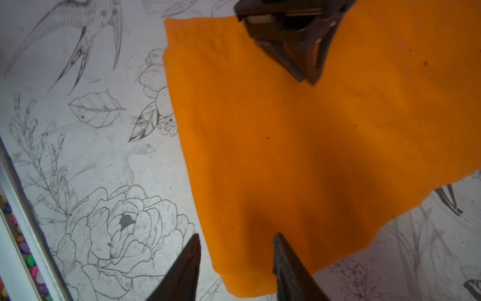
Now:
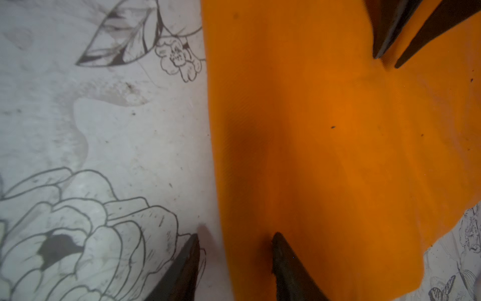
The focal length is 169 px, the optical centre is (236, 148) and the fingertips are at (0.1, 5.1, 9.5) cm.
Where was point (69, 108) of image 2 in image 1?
[127, 160]
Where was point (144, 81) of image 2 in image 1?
[154, 141]
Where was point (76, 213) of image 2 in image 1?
[131, 204]
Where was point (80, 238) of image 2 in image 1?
[134, 216]
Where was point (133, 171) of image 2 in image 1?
[153, 183]
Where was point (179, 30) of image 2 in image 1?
[167, 114]
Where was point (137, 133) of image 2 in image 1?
[153, 165]
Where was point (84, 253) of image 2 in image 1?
[136, 223]
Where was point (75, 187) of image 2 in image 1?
[130, 193]
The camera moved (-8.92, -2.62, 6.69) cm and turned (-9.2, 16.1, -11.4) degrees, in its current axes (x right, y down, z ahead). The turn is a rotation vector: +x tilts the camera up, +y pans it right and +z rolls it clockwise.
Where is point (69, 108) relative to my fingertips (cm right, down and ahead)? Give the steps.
Match in image 1: (127, 160)
Lens distortion: small, but non-square pixels can throw off triangulation
Estimated depth ≈ 7.7 cm
Right of the camera = (x - centre x) · depth / focal length = (69 - 236) · 7.7 / 169 = -7.6 cm
Down from the camera = (y - centre y) · depth / focal length = (108 - 148) · 7.7 / 169 = -1.8 cm
From the fingertips = (right, down, depth) - fingertips = (-7.6, -1.8, 7.7) - (0.1, 5.1, 9.5) = (-7.7, -6.9, -1.8) cm
Between the fingers? no
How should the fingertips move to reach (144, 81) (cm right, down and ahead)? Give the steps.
Match in image 1: (154, 141)
Lens distortion: small
With the camera's turn undone = (154, 141) rotated by (9.2, -16.1, 11.4) degrees = (87, 83)
Disparity in x = 87 - 144 = -57 px
Pixels from centre = 87 - 236 = -149 px
Depth = (focal length · move right - pixels from centre · move ahead) / disparity = (169 · (-8.92) - (-149) · 6.69) / (-57) = (-1507.48 - (-996.81)) / (-57) = -510.67 / (-57) = 9.0 cm
Right of the camera ≈ -4.9 cm
Down from the camera ≈ -3.3 cm
From the fingertips = (right, down, depth) - fingertips = (-4.9, -3.3, 9.0) - (0.1, 5.1, 9.5) = (-5.0, -8.4, -0.5) cm
Between the fingers? no
